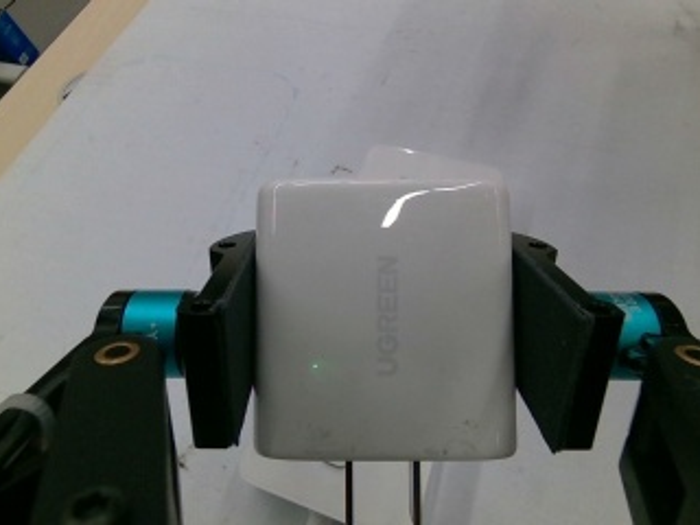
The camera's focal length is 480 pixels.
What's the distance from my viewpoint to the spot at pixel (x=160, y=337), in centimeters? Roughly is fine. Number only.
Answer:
8
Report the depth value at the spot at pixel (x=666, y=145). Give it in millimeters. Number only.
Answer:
331
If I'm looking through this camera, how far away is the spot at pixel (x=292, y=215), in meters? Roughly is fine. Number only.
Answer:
0.10
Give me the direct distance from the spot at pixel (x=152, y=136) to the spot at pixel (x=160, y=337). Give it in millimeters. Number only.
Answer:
337
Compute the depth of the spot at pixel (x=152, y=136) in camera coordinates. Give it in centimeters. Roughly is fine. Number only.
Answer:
37
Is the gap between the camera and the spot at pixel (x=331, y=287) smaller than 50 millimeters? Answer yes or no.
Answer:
no
